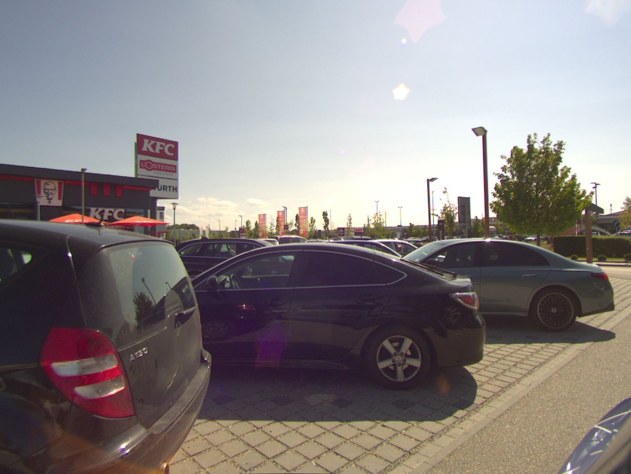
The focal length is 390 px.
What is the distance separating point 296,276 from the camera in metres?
4.16

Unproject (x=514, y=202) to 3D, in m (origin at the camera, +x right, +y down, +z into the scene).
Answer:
(7.54, -1.26, 15.32)

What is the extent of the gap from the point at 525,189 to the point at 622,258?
580 inches

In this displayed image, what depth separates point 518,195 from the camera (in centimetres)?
1509

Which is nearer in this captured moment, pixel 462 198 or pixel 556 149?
pixel 556 149

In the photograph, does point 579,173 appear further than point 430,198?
No

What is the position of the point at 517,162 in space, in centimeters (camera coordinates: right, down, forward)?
(787, -281, 1579)

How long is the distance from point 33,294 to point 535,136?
55.4 ft

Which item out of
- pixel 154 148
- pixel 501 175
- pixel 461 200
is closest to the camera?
pixel 501 175

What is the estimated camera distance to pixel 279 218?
6456cm

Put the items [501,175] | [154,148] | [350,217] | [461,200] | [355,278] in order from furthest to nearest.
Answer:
[154,148]
[350,217]
[461,200]
[501,175]
[355,278]

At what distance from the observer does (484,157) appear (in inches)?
674

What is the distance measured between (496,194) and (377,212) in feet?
94.6

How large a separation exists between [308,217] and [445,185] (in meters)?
23.5

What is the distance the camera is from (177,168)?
71887 millimetres

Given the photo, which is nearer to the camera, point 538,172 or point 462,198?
point 538,172

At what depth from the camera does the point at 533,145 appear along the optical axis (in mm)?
15352

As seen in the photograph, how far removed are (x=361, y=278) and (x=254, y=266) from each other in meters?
1.38

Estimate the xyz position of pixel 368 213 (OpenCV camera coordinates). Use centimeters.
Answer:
(770, -327, 5809)

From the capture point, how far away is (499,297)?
6587mm

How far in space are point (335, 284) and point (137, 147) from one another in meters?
69.5

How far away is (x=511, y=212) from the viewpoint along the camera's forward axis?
15256 millimetres

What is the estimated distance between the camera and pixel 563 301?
656 centimetres
